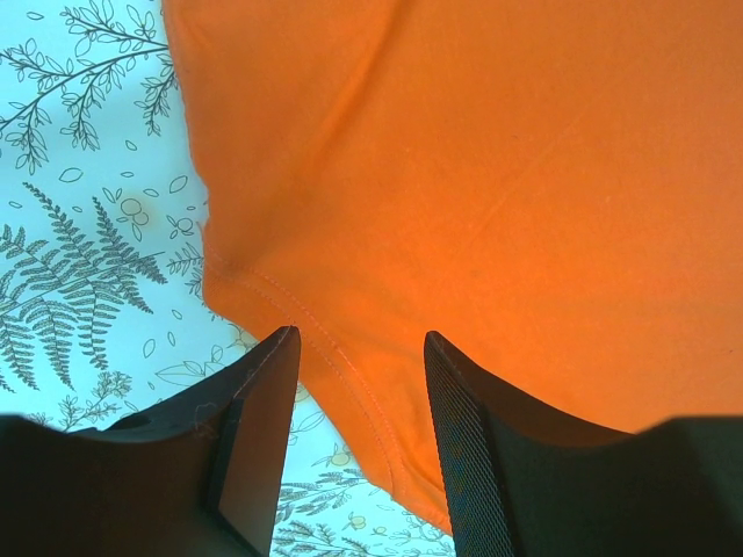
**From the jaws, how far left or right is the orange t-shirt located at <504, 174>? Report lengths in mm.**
right by 68 millimeters

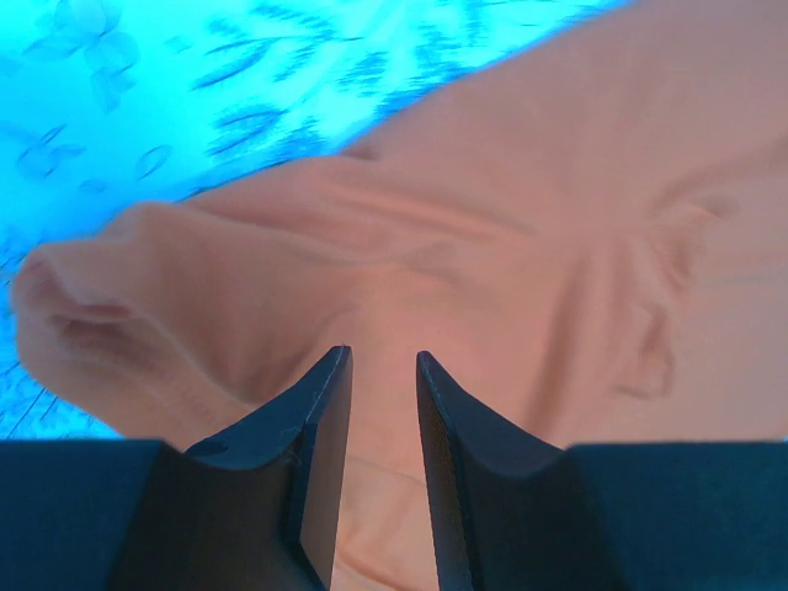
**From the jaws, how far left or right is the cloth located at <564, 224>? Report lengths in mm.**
right by 76 millimeters

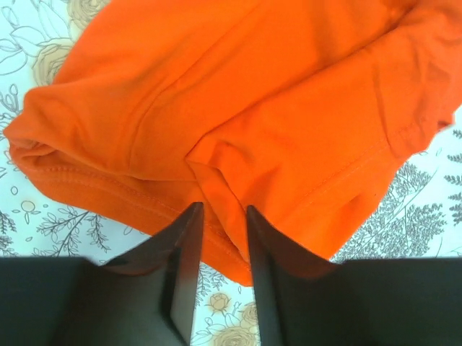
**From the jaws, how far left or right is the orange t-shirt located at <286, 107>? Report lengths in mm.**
right by 39 millimeters

